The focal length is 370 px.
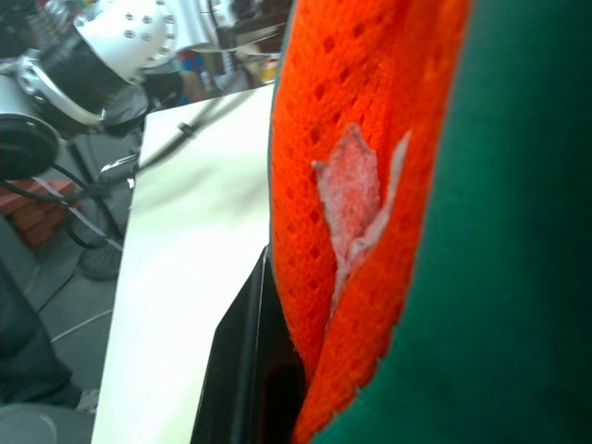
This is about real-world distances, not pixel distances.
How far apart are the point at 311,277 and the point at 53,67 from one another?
0.284 meters

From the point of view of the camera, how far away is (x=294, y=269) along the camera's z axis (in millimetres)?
62

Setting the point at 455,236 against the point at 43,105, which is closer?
the point at 455,236

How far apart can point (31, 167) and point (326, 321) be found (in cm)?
30.1

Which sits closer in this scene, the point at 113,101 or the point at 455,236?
the point at 455,236

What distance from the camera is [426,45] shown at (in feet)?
0.190

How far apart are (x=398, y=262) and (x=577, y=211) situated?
0.026 metres

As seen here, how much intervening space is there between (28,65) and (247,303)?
11.23 inches

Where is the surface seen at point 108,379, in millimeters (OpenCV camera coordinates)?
(-110, 96, 219)

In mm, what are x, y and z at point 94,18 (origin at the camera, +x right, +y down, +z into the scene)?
(-135, -140, 248)

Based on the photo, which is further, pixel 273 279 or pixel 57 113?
pixel 57 113

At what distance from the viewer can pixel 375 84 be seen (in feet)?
0.203

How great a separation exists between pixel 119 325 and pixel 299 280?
23.5cm

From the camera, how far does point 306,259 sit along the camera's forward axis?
0.061 metres

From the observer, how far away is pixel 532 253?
52 mm

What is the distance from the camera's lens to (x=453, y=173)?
5.5cm

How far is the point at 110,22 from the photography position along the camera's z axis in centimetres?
24.6

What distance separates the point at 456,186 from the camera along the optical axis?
5.4 cm

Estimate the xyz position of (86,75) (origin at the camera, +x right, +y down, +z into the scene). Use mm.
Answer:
(-147, -105, 259)

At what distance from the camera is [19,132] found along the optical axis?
256 mm

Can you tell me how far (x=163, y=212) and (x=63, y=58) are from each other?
150mm
